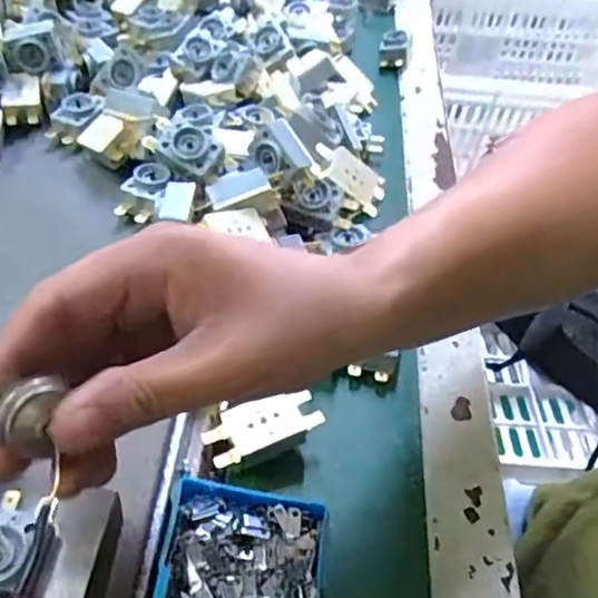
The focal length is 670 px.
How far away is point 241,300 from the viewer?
21.2cm

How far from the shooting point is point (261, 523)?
11.53 inches

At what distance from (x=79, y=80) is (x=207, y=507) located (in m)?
0.351

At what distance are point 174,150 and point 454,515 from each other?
10.18 inches

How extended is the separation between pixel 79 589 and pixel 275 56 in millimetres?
420

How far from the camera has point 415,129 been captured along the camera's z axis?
581mm

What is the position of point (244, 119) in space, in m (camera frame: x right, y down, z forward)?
(-0.041, -0.121, 0.474)

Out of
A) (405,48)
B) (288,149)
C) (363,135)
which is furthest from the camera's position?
(405,48)

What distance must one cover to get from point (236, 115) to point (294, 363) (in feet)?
0.983

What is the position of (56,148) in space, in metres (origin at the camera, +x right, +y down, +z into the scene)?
(-0.168, -0.102, 0.455)

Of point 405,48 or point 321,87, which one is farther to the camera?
point 405,48

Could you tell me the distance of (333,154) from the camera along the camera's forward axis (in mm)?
457

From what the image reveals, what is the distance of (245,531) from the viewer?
0.290m

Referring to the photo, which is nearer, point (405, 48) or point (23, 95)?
point (23, 95)

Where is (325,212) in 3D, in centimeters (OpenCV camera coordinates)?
(1.4, -5.4, 44.5)

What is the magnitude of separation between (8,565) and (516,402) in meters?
0.531

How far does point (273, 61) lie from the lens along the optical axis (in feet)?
1.734

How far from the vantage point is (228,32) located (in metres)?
0.551

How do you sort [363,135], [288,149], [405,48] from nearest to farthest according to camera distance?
[288,149], [363,135], [405,48]

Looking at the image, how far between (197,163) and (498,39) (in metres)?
0.949

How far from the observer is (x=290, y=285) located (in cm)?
21.9

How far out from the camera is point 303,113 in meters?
0.471
